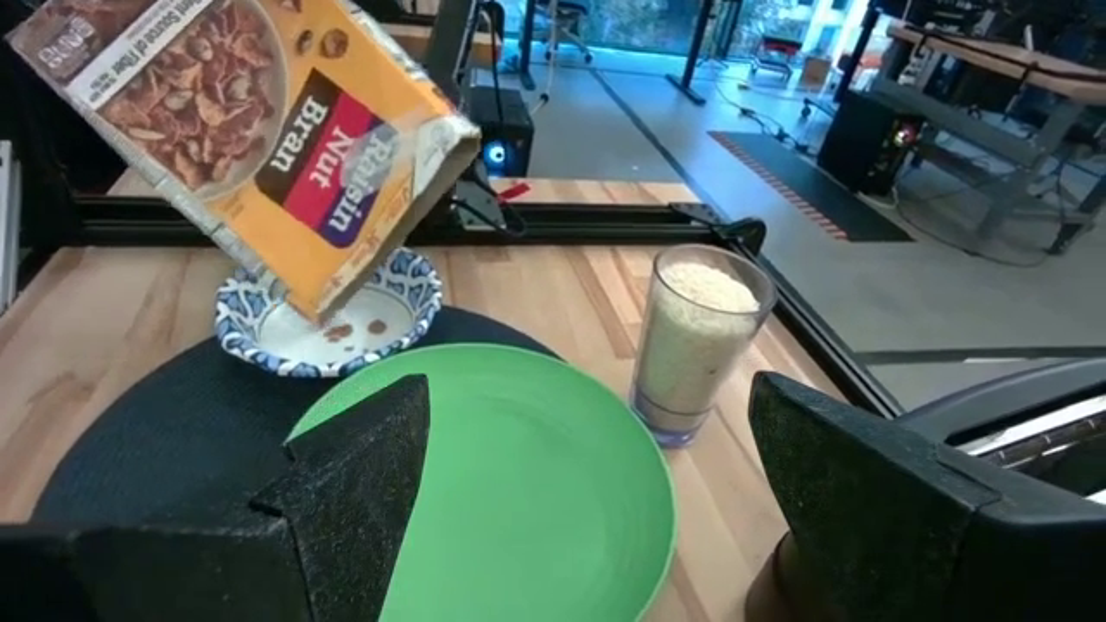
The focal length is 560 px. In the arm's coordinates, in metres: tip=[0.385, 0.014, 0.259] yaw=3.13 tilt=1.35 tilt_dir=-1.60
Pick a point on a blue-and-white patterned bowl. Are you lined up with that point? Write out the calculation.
Blue-and-white patterned bowl: pixel (266, 336)
Where the gripper would land if lowered vertically: below the image
Offset right in the image ~ -0.231 m
Offset up in the image ~ 0.298 m
Image right, in the arm's axes = (cos(yaw), sin(yaw)) = (cos(3.13), sin(3.13)) = (-1.000, 0.012)
Image up, in the arm's axes = (-sin(yaw), cos(yaw)) = (-0.012, -1.000)
Move = offset right * image right + offset up * image up = -0.231 * (-1.000, 0.012) + 0.298 * (-0.012, -1.000) = (0.227, -0.301) m
New position = tip + move = (0.385, 0.014) + (0.227, -0.301) = (0.612, -0.287) m
Length of the move = sqrt(0.227**2 + (-0.301)**2) = 0.377 m
Lined up (within 0.02 m)? 0.377 >= 0.02, so no
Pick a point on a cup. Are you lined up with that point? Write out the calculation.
Cup: pixel (712, 292)
Where the gripper would land if lowered vertically: below the image
Offset right in the image ~ 0.111 m
Offset up in the image ~ 0.252 m
Image right, in the arm's axes = (cos(yaw), sin(yaw)) = (cos(3.13), sin(3.13)) = (-1.000, 0.012)
Image up, in the arm's axes = (-sin(yaw), cos(yaw)) = (-0.012, -1.000)
Move = offset right * image right + offset up * image up = 0.111 * (-1.000, 0.012) + 0.252 * (-0.012, -1.000) = (-0.114, -0.251) m
New position = tip + move = (0.385, 0.014) + (-0.114, -0.251) = (0.271, -0.237) m
Length of the move = sqrt((-0.114)**2 + (-0.251)**2) = 0.276 m
Lined up (within 0.02 m)? 0.276 >= 0.02, so no
